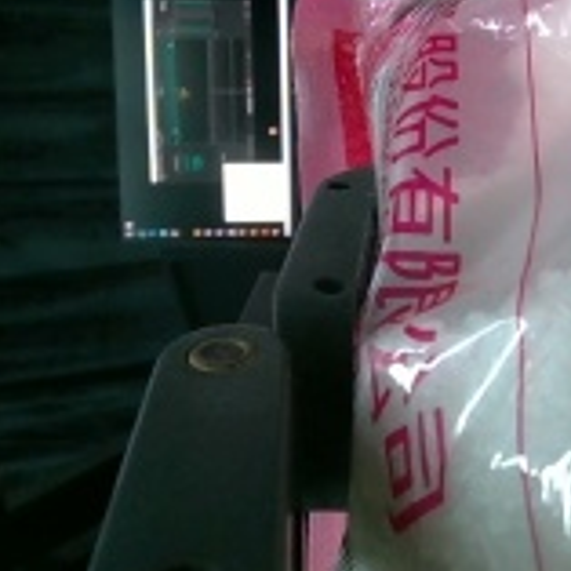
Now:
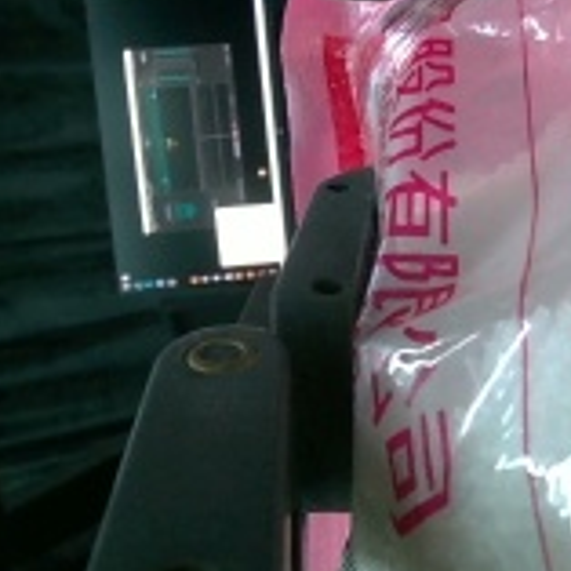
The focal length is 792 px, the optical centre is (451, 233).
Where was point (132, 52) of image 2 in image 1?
[153, 0]
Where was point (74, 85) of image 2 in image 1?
[93, 30]
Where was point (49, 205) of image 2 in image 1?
[59, 148]
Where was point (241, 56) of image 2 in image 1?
[261, 12]
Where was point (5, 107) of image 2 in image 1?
[22, 46]
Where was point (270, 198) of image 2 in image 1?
[279, 158]
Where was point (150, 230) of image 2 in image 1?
[158, 179]
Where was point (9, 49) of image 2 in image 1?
out of view
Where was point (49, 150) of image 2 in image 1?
[63, 93]
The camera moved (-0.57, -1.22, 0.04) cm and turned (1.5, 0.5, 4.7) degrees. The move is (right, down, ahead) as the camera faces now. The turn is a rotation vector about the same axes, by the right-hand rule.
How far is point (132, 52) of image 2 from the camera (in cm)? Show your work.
In image 1: (153, 0)
Lens distortion: small
Without the rotation = (153, 0) rotated by (-1.5, -0.5, -4.7) degrees = (130, 47)
Shift in y = 47 - 52 = -5 px, too small to triangulate
Depth by eye ≈ 200.7 cm
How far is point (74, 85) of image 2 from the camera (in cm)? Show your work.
In image 1: (93, 30)
Lens distortion: small
Without the rotation = (93, 30) rotated by (-1.5, -0.5, -4.7) degrees = (72, 81)
Shift in y = 81 - 85 = -4 px, too small to triangulate
Depth by eye ≈ 235.4 cm
